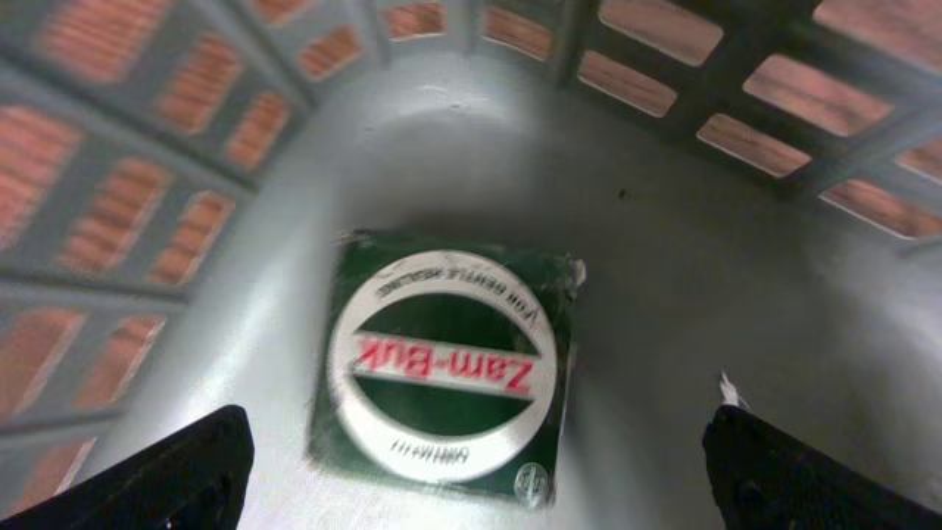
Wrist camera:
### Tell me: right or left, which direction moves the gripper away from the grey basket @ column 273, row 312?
right

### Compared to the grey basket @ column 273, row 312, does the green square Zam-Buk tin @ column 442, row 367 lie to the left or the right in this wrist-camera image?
right

